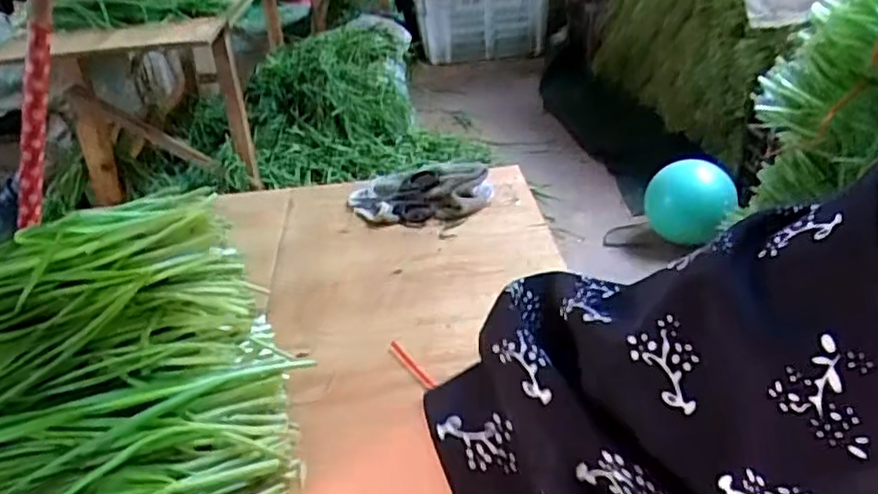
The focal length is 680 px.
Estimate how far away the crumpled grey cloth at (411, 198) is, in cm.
84.2
